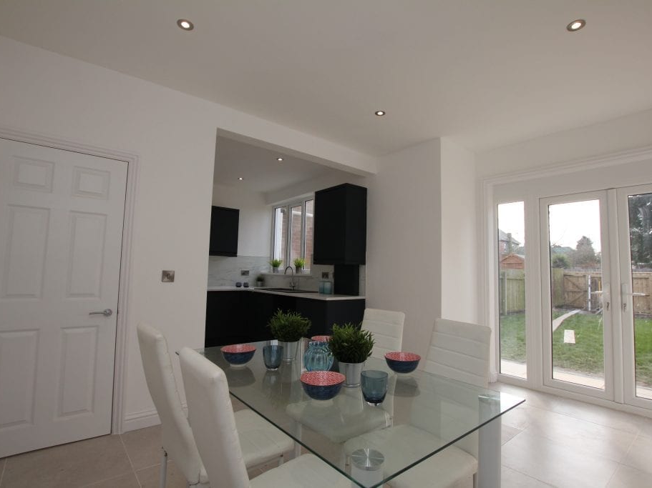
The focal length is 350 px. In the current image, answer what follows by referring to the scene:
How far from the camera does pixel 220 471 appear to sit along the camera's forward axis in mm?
1095

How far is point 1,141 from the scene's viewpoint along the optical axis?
93.6 inches

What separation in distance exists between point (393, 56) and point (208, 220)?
2019mm

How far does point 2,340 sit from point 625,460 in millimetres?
4247

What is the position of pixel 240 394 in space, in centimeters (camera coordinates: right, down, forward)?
(-39, 69, 163)

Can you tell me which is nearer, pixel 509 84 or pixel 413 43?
pixel 413 43

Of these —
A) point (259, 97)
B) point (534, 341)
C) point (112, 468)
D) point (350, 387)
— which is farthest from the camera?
point (534, 341)

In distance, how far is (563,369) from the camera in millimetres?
3688

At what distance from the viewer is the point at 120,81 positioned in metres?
2.81

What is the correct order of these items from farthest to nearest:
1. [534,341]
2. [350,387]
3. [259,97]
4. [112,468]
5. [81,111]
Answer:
1. [534,341]
2. [259,97]
3. [81,111]
4. [112,468]
5. [350,387]

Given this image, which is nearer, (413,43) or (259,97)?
(413,43)

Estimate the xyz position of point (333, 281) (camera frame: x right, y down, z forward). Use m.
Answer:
(0.12, 0.54, 4.98)

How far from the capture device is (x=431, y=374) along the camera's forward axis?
198 cm

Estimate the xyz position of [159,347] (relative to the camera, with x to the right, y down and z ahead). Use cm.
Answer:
(-68, 42, 146)

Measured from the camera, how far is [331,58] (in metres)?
2.54

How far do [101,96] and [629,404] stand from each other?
5286 millimetres

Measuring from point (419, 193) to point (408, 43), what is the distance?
1.96m

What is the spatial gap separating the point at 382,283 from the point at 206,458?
337 cm

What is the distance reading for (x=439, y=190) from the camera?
12.6 feet

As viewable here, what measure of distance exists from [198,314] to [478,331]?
7.46 ft

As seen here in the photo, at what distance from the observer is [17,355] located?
2.40 meters

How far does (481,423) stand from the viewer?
4.51 ft
